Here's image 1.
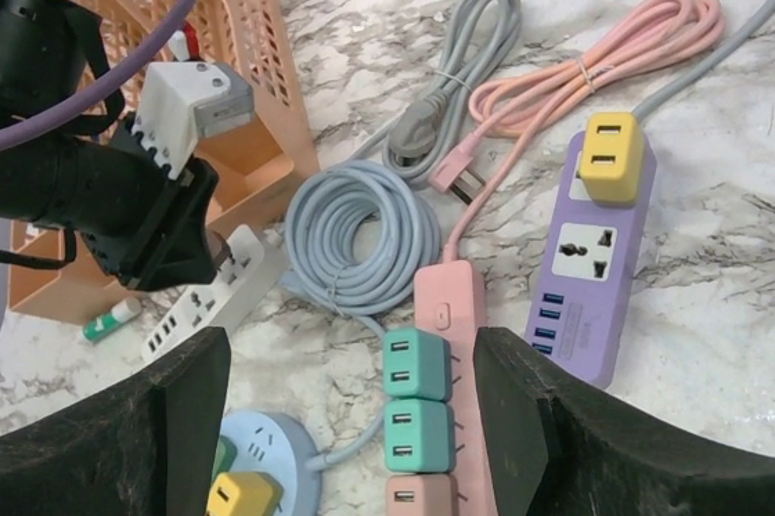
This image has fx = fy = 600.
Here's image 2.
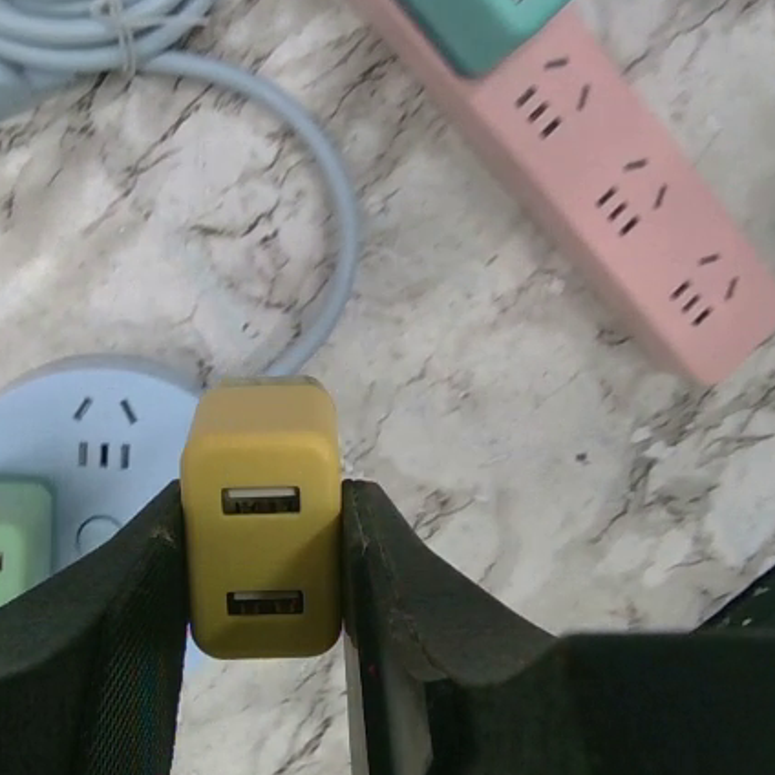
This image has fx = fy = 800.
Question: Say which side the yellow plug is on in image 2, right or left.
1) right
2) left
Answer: 2

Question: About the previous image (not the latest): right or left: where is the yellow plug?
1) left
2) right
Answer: 2

